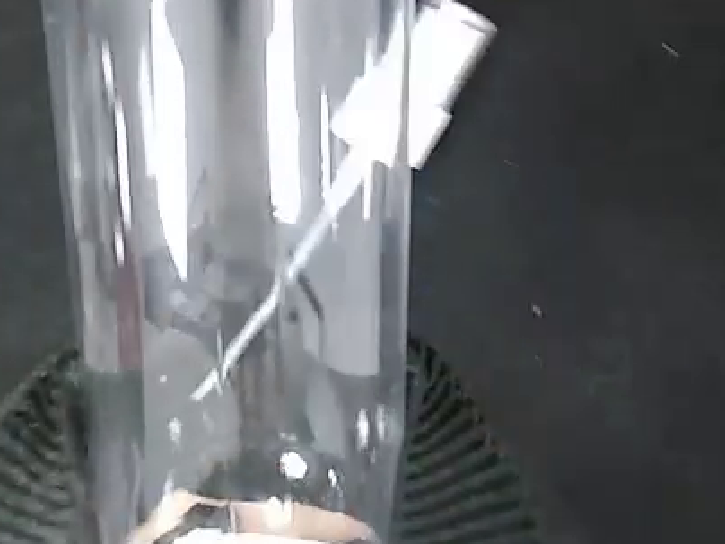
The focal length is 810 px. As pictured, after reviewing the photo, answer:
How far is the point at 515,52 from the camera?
0.22m

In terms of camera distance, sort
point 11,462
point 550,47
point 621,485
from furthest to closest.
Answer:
point 621,485 > point 550,47 > point 11,462

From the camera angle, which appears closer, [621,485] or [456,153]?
[456,153]

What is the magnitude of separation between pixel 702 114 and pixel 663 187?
22mm

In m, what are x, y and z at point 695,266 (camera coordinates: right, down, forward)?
(0.094, -0.002, 0.243)

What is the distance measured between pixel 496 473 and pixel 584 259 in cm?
15.2

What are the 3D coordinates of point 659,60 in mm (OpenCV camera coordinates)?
(79, -57, 226)

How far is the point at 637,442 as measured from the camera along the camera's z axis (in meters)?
0.26

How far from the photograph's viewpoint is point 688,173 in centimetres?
23.6

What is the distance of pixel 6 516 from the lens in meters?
0.09

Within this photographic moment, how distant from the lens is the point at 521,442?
0.844 feet

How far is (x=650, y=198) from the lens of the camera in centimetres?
23.7

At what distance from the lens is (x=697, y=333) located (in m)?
0.25

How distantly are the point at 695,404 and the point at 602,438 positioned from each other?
1.13 inches

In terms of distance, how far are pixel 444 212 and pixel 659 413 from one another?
0.09 meters

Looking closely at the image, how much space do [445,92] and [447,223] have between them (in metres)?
0.04

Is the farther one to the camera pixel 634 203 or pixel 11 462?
pixel 634 203

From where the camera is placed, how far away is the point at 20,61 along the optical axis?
0.710 feet

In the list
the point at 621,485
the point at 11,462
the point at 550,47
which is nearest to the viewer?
the point at 11,462

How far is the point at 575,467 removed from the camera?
260 mm

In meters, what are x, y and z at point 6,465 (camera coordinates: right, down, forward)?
(-0.042, 0.023, 0.093)

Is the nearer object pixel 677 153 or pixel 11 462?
pixel 11 462

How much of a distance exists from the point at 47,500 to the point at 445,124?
0.16 m
